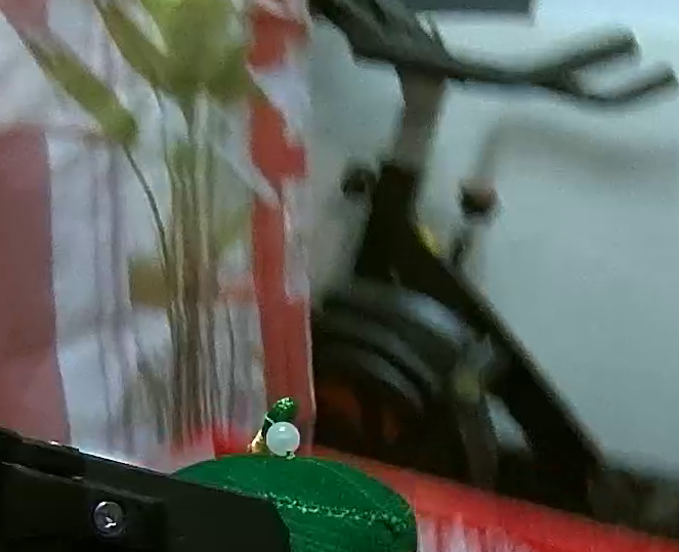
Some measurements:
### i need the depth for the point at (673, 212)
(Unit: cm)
Estimated at 106.9 cm.

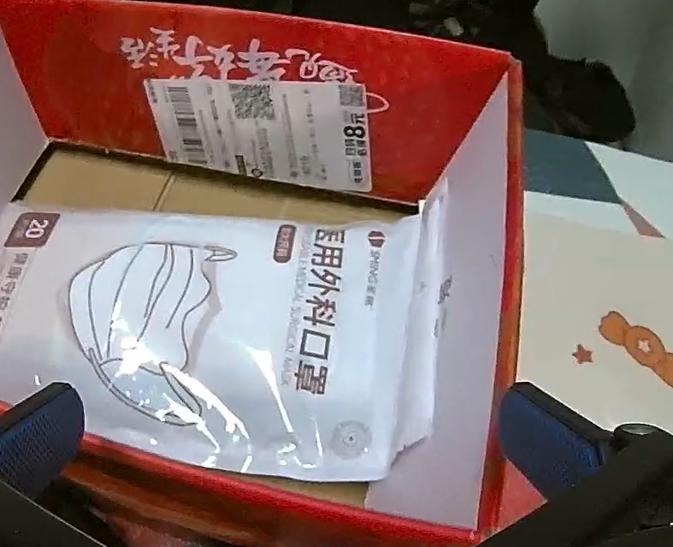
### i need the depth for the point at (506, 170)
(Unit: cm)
Estimated at 24.7 cm.

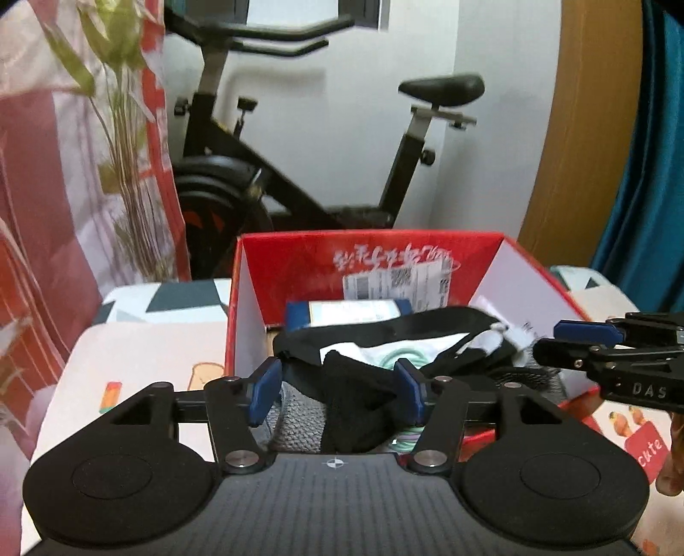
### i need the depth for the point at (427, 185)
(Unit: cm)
Estimated at 117.3 cm.

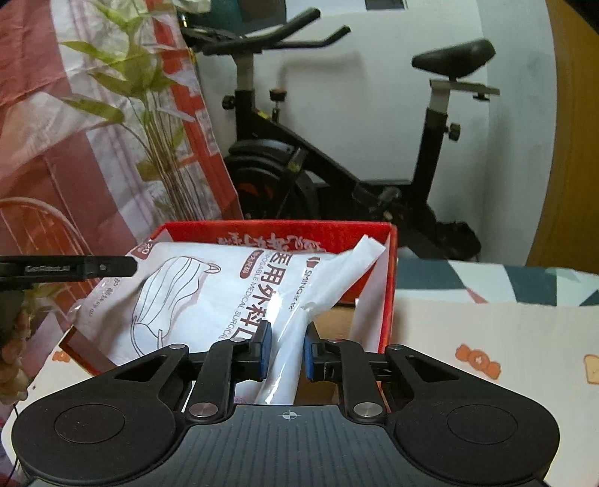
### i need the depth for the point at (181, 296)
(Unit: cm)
Estimated at 19.5 cm.

